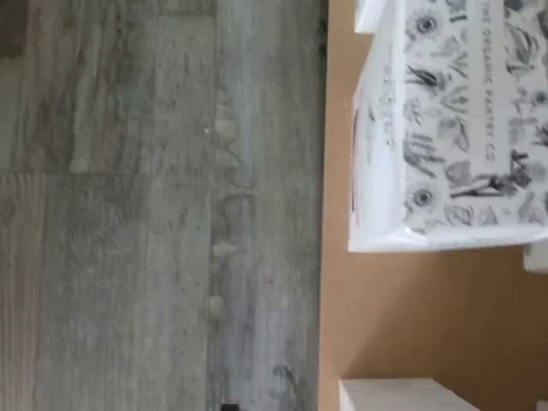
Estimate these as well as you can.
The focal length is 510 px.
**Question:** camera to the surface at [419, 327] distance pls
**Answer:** The depth is 373 mm.

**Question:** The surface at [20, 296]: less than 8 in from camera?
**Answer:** no

